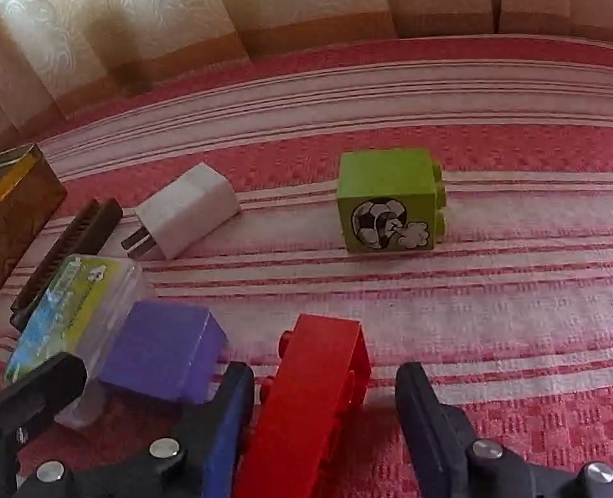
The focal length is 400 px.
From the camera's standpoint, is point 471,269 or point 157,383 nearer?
point 157,383

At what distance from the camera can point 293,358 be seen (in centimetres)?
10.6

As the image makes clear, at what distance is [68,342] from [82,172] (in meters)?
0.220

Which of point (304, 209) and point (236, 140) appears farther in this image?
point (236, 140)

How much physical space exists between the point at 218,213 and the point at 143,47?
0.989 feet

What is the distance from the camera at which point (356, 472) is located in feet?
0.349

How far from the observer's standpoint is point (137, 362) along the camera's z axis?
0.427 feet

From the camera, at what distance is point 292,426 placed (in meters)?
0.093

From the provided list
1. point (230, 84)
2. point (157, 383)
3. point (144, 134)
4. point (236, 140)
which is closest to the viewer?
point (157, 383)

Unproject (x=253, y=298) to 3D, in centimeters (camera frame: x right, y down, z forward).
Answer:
(-2.2, 2.1, 16.4)

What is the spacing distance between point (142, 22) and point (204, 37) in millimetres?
73

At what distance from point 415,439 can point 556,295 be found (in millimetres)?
91

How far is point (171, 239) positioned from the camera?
0.184 metres

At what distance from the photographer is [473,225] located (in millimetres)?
165

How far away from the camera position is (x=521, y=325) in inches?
5.00

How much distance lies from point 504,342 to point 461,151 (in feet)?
0.392

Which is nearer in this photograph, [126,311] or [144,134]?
[126,311]

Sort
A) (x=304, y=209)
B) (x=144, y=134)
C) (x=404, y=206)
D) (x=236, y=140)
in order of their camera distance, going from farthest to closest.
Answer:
(x=144, y=134), (x=236, y=140), (x=304, y=209), (x=404, y=206)

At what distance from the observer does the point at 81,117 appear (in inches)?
16.32

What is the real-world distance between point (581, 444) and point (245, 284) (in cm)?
14.5

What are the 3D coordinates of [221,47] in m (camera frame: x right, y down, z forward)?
(-0.090, -0.210, 0.368)

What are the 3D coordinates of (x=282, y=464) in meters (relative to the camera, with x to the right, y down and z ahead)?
(-0.006, 0.052, 0.087)

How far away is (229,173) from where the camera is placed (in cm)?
23.5
